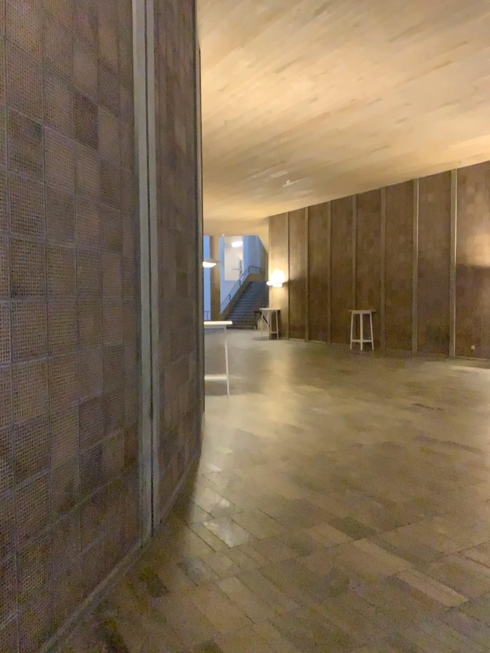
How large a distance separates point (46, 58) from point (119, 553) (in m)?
2.57

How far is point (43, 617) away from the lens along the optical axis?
2.35 m

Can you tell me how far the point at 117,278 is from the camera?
3064 mm

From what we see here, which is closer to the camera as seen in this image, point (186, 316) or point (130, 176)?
point (130, 176)

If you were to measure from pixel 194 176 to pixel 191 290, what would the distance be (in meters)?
1.01

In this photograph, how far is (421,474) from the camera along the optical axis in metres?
4.56

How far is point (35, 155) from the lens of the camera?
2.27 m

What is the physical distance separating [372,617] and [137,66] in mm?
3285

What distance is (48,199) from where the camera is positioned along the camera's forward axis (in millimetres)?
2355

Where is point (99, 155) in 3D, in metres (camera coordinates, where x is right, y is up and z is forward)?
(-0.75, 0.85, 2.83)

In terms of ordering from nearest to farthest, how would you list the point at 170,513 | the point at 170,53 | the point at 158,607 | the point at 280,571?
the point at 158,607 → the point at 280,571 → the point at 170,513 → the point at 170,53

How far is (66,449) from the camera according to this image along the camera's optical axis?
2512 millimetres

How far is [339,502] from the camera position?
403 centimetres

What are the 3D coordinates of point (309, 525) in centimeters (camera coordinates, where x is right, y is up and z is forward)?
(44, -139, 366)

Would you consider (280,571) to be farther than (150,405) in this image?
No

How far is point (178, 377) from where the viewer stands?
461cm

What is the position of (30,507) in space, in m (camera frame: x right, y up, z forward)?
(-0.88, -0.78, 2.25)

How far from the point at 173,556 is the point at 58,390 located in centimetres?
142

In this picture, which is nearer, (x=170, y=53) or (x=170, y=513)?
(x=170, y=513)

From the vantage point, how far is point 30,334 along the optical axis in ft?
7.34

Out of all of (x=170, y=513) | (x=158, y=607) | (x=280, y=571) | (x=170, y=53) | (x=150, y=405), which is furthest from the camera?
(x=170, y=53)

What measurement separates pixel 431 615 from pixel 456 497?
5.19 ft

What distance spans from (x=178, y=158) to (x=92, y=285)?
7.28 feet
